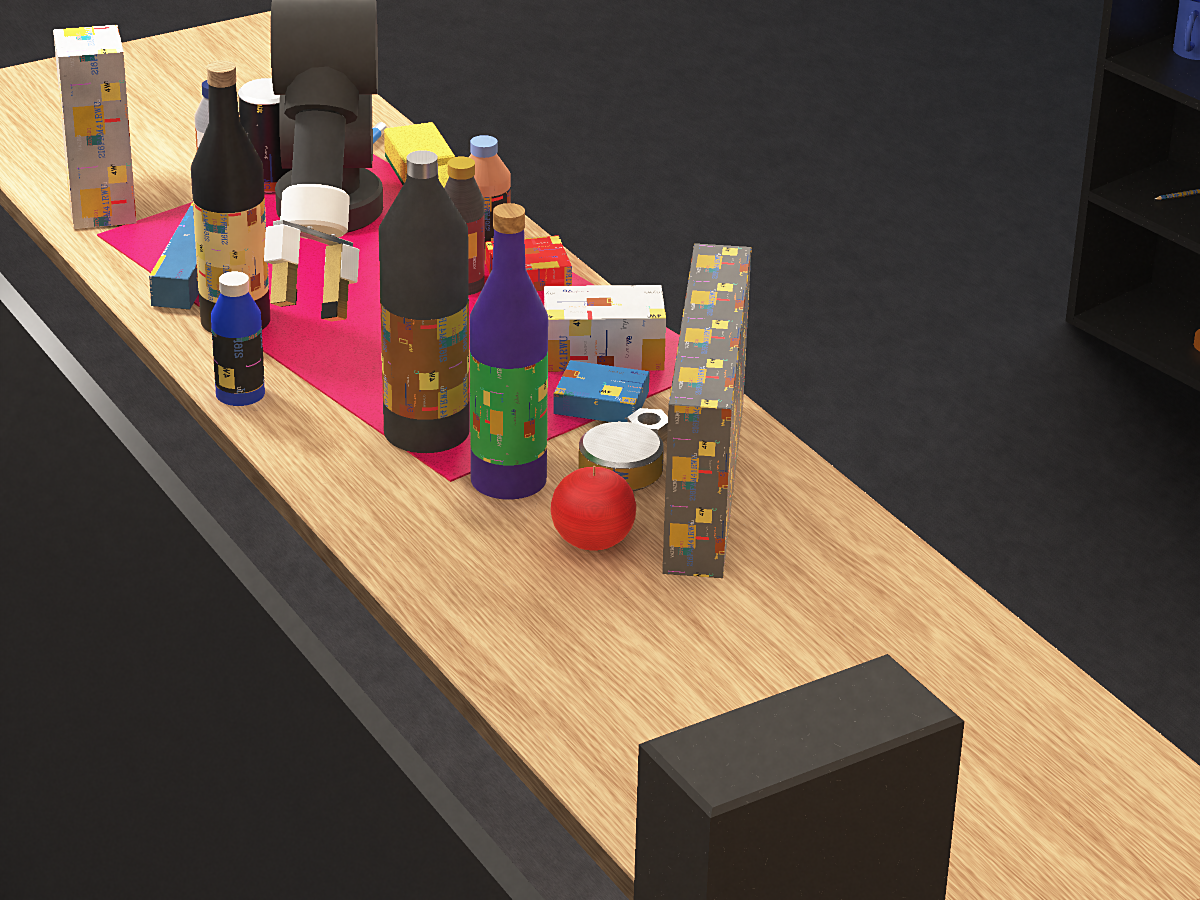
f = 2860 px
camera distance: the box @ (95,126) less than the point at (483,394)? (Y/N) N
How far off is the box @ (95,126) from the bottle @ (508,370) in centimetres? About 74 centimeters, straight-line.
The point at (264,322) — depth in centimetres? 310 centimeters.
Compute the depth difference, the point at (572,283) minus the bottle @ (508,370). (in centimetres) 45 centimeters behind.
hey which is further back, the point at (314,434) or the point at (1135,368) The farther one is the point at (1135,368).
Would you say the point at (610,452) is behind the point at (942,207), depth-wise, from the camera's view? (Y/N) N
